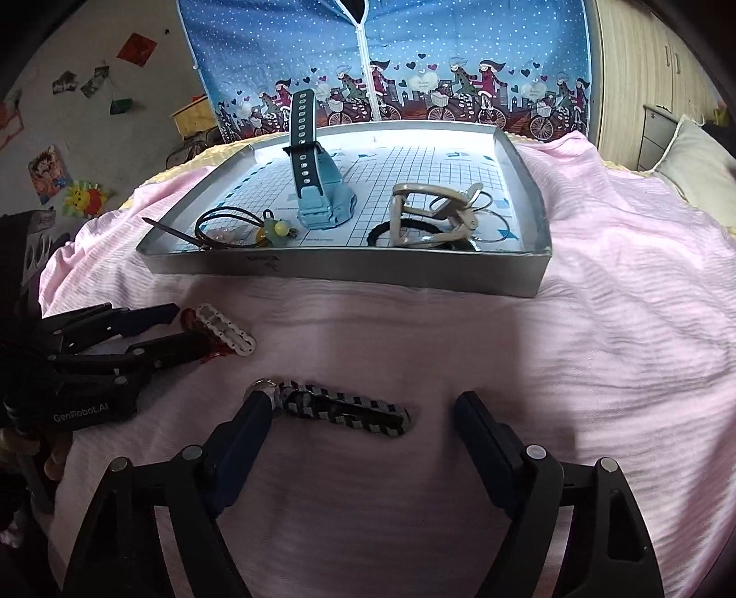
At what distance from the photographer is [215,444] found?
6.7 centimetres

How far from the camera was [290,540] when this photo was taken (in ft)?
0.256

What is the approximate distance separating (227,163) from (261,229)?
0.223m

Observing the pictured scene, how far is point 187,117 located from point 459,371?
6.045 feet

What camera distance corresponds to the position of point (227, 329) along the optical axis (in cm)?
15.7

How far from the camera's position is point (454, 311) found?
13.8cm

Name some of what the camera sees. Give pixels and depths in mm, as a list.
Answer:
- white snap clip (226, 331): 156 mm
- silver tray (345, 272): 161 mm
- blue watch (322, 193): 184 mm
- black-and-grey braided keychain (345, 410): 111 mm
- pink blanket (598, 322): 114 mm

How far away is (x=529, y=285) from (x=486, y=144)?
0.238 metres

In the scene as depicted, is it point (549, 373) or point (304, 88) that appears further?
point (304, 88)

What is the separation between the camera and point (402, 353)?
5.01 inches

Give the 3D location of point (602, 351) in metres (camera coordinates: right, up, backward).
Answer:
(0.120, -0.015, -0.104)

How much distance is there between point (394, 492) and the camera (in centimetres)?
8.8

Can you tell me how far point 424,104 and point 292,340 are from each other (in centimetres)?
95.5

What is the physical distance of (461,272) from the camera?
138mm

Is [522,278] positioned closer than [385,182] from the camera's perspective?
Yes

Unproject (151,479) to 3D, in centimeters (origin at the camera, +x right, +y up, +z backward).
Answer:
(-5.5, -4.1, -4.9)

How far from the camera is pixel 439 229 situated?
0.606ft

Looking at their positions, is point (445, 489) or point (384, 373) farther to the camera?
point (384, 373)
